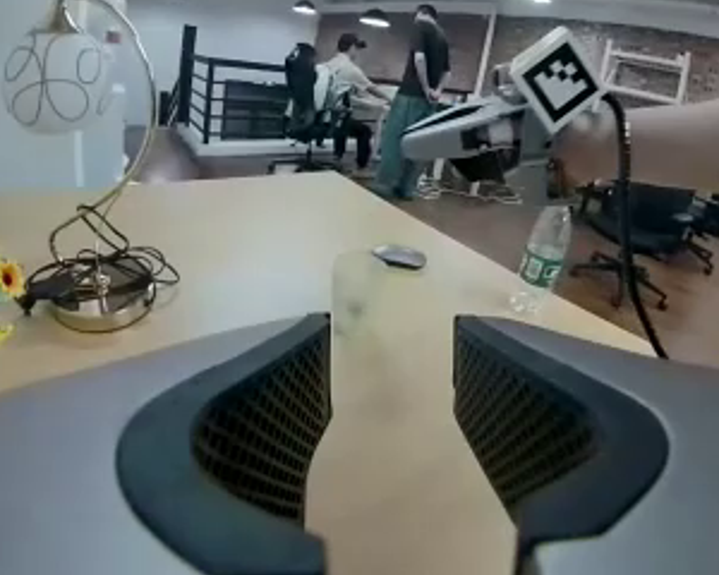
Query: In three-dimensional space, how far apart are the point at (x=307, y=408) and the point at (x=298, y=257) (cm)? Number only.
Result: 60.2
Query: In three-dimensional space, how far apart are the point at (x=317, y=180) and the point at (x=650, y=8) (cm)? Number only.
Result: 498.7
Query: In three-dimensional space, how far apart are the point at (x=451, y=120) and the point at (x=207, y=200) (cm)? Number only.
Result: 68.8
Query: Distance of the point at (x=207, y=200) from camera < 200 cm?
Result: yes
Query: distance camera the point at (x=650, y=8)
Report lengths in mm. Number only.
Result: 2702
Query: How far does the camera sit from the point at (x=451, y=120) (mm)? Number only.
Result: 304
